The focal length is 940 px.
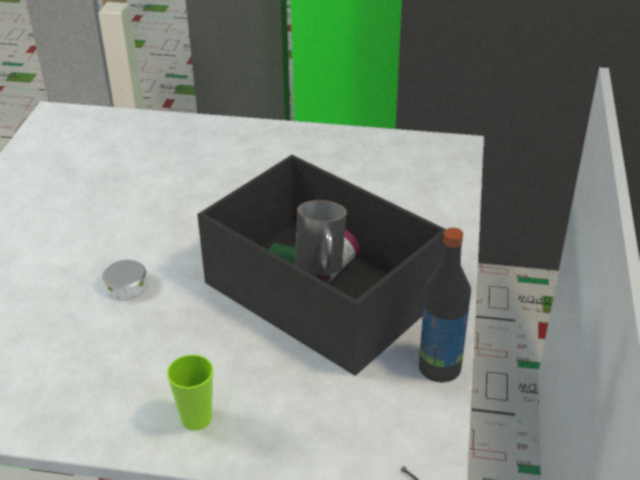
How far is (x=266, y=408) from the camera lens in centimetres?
158.6

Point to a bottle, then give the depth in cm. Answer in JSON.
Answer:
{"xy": [445, 314], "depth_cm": 152.7}

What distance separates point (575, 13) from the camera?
2.523m

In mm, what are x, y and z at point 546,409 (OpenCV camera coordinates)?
(593, 444, 2459)

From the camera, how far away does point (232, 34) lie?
3.315m

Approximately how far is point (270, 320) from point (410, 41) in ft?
3.955

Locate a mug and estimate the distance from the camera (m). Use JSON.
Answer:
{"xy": [320, 237], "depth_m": 1.660}

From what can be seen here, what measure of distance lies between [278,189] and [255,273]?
0.249m

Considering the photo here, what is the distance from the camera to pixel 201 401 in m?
1.502

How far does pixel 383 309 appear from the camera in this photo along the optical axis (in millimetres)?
1618

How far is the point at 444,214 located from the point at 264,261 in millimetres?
511

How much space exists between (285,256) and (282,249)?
0.023m

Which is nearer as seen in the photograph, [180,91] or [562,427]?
[562,427]

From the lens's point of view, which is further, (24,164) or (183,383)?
(24,164)

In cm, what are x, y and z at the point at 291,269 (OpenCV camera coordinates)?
(-4.9, 5.1, 161.2)

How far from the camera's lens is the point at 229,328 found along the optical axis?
5.701 ft

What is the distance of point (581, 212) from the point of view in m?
2.163

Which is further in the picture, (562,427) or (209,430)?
(562,427)

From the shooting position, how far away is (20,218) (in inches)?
78.92
